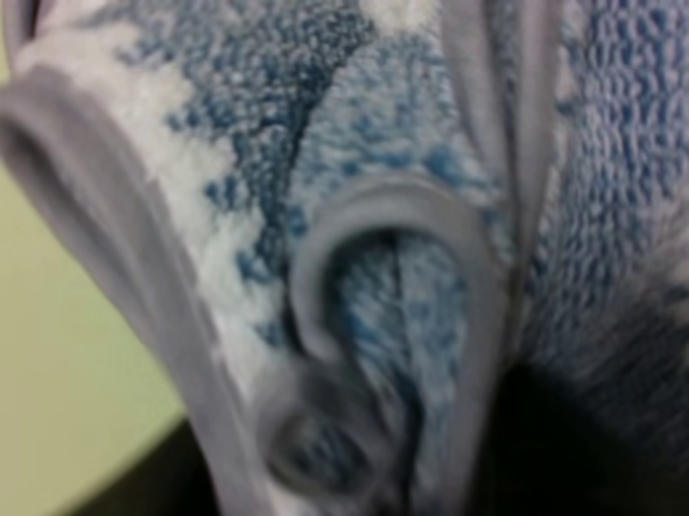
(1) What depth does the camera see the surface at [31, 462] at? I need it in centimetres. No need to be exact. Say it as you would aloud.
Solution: Twenty centimetres
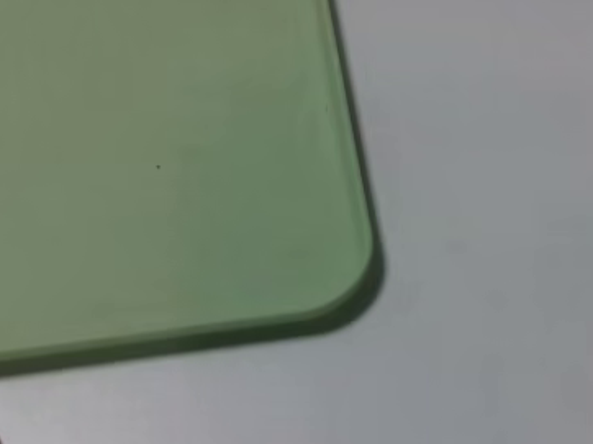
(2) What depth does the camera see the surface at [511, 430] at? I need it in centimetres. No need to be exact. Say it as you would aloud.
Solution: Thirty-six centimetres
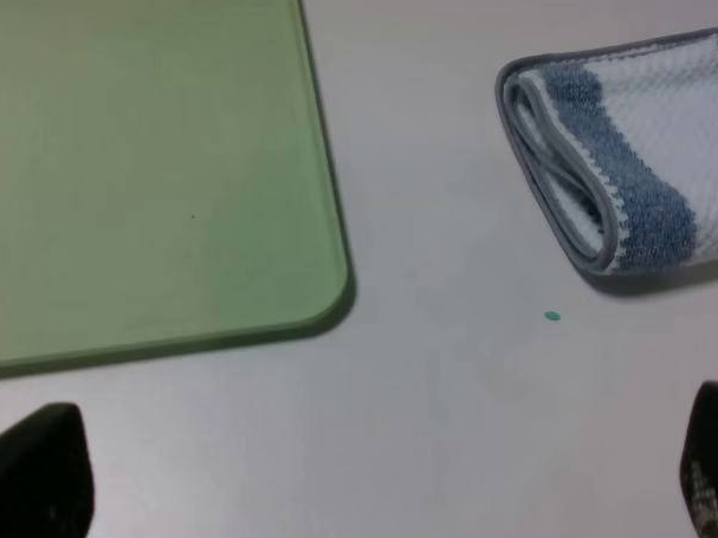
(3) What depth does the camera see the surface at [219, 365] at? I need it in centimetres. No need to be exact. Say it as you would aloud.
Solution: Thirty-eight centimetres
